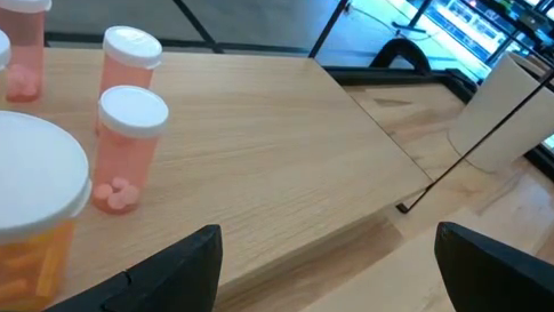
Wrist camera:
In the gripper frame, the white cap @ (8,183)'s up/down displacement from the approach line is 1.9 cm up.
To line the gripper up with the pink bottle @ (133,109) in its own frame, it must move 3.0 cm up.
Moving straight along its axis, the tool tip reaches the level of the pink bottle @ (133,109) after 5.5 cm.
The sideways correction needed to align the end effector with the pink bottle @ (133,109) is 7.7 cm left.
